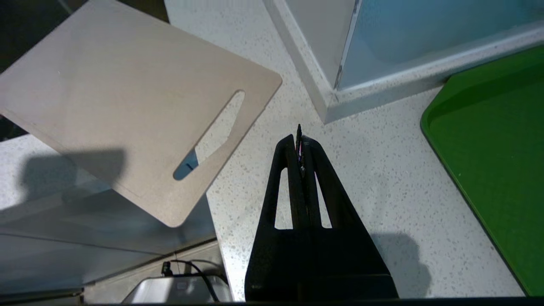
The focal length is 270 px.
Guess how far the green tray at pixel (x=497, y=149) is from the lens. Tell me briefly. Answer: The depth is 12.7 inches.
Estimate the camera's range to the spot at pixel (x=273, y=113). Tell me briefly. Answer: The spot at pixel (x=273, y=113) sits about 14.4 inches away.
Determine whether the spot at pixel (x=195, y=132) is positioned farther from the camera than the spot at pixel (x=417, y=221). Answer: yep
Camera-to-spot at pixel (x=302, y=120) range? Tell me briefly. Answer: Maybe 14.1 inches.
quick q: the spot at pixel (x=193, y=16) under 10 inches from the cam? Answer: nope
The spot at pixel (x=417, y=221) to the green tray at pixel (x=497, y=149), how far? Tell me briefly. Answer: ~5.3 inches
